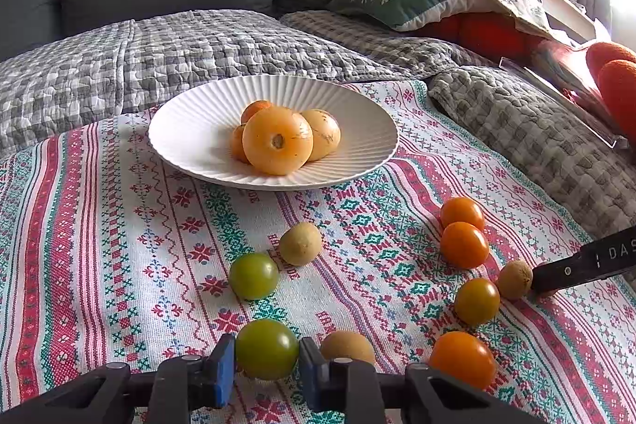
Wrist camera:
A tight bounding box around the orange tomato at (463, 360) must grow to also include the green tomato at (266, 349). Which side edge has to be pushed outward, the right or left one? Left.
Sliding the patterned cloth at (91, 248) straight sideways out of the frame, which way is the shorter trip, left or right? Left.
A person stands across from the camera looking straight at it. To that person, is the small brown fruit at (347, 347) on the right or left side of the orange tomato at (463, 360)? Right.
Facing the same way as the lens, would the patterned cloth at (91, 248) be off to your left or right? Left.
